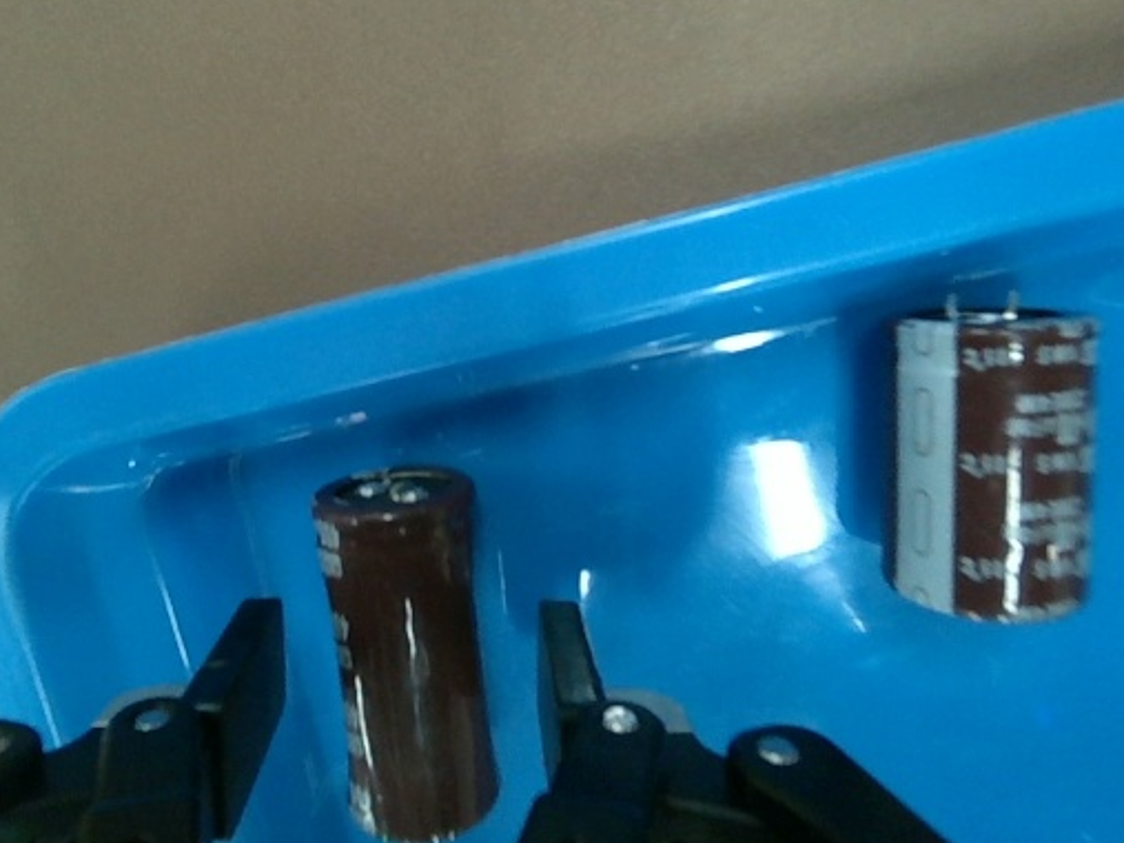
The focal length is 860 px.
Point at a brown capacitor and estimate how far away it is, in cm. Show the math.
Pixel: (404, 648)
Endpoints: (338, 662), (480, 650)
Apparent span = sqrt((480 - 338)^2 + (662 - 650)^2) = 143 px
Physical span: about 2.4 cm
Distance from the camera = focal length * physical span / apparent span = 860 * 2.4 / 143 = 14.4 cm
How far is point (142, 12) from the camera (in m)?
0.168
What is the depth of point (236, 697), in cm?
13.0
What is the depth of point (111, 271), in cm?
17.7
